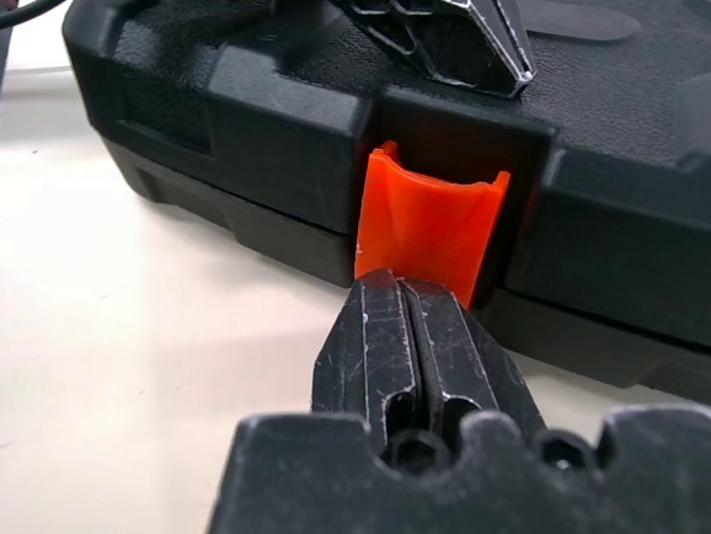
What is the distance between the camera and the orange latch at pixel (432, 219) (cm)? Tell me briefly.
Answer: I'd estimate 9.0 centimetres.
From where the camera is, is the point at (669, 313) the more distant one compared to the point at (17, 227)?
Answer: No
How far into the scene is the point at (439, 367), counting from the camera (cm)? Tell me briefly.
Answer: It's roughly 6.5 centimetres from the lens.
What is the true 3D distance from the orange latch at pixel (432, 219) to the point at (653, 357) (cm)? Tell me briefly.
Answer: They're about 5.7 centimetres apart.
the depth at the point at (42, 350) (cm)? Tell me briefly.
Answer: The point at (42, 350) sits about 12.5 centimetres away.
the depth at the point at (139, 67) (cm)? Tell me briefly.
Answer: About 11.8 centimetres from the camera.
Next, the distance between the point at (669, 313) and the point at (139, 67). Use cm. Tell me briefly.
Answer: Around 12.8 centimetres, point to point.
